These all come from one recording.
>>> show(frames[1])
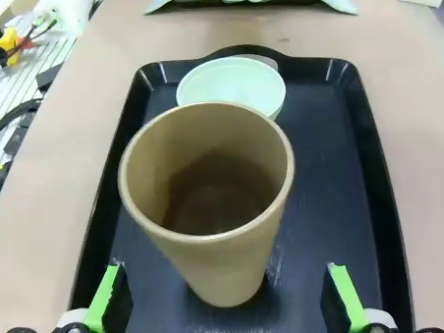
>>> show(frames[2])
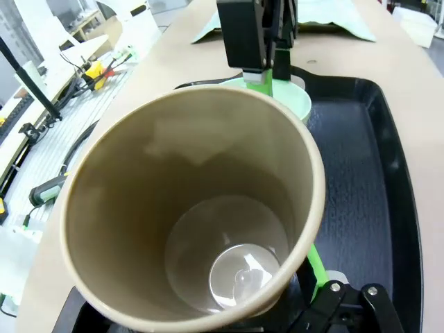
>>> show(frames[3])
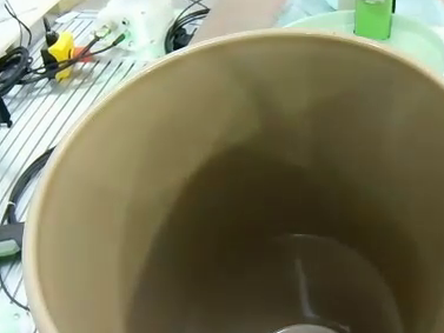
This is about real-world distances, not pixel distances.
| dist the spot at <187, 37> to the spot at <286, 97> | 86.2 cm |
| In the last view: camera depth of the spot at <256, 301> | 15.4 cm |
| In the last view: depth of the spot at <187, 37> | 92.9 cm |
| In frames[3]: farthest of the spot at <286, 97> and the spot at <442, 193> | The spot at <286, 97> |
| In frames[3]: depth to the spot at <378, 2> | 23.1 cm |
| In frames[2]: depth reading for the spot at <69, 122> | 70.5 cm |
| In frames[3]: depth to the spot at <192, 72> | 11.3 cm |
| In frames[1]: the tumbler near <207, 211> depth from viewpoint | 25.9 cm |
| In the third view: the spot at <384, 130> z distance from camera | 10.6 cm |
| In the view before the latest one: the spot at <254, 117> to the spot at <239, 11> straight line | 8.8 cm |
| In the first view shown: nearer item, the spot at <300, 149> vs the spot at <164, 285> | The spot at <164, 285> |
